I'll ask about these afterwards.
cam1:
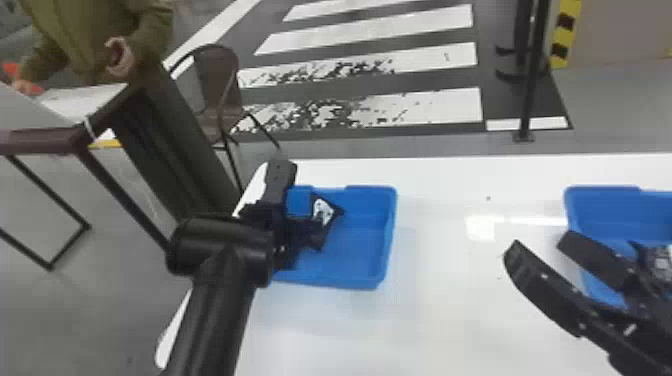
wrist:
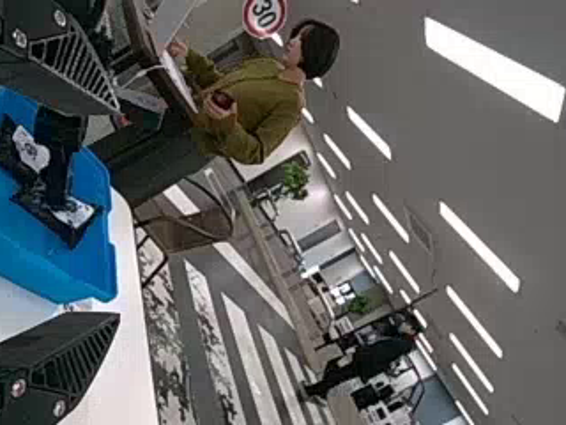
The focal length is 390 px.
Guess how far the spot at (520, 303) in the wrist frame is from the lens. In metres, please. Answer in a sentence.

The range from the camera to the spot at (520, 303) in the wrist frame is 4.34 m.

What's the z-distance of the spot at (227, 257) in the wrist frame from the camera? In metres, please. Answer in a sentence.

The photo places the spot at (227, 257) in the wrist frame at a depth of 5.08 m.

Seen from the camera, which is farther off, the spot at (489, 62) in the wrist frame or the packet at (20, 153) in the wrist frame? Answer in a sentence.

Comparing the spot at (489, 62) in the wrist frame with the packet at (20, 153) in the wrist frame, the object at greater depth is the spot at (489, 62) in the wrist frame.

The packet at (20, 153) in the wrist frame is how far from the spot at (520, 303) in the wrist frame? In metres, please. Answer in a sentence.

The spot at (520, 303) in the wrist frame and the packet at (20, 153) in the wrist frame are 4.93 m apart.

